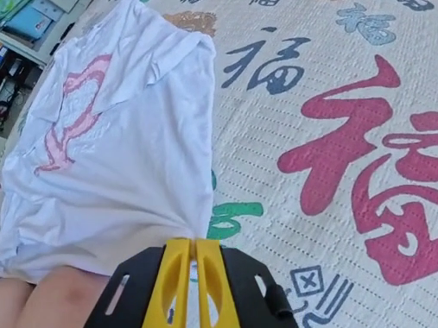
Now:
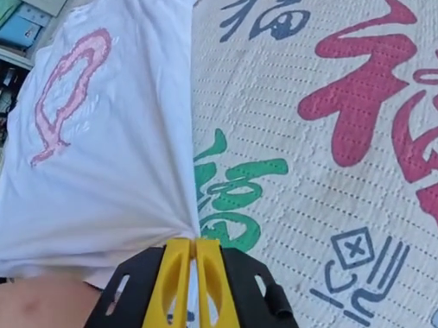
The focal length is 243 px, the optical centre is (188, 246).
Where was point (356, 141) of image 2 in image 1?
[321, 195]
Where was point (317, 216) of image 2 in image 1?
[281, 252]
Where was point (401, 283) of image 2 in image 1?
[344, 312]
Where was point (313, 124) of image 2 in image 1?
[288, 177]
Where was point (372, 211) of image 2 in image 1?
[326, 253]
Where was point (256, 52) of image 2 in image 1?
[251, 103]
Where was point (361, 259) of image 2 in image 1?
[312, 290]
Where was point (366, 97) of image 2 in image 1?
[336, 158]
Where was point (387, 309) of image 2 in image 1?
out of view
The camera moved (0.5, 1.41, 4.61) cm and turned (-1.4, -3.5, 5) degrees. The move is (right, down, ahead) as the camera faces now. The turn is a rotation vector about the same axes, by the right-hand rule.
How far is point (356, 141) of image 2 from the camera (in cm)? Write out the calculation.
Same point in image 1: (321, 195)
Lens distortion: too large to triangulate
Estimated depth ≈ 14.2 cm
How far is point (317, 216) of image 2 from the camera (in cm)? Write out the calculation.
Same point in image 1: (281, 252)
Lens distortion: too large to triangulate
Estimated depth ≈ 15.7 cm
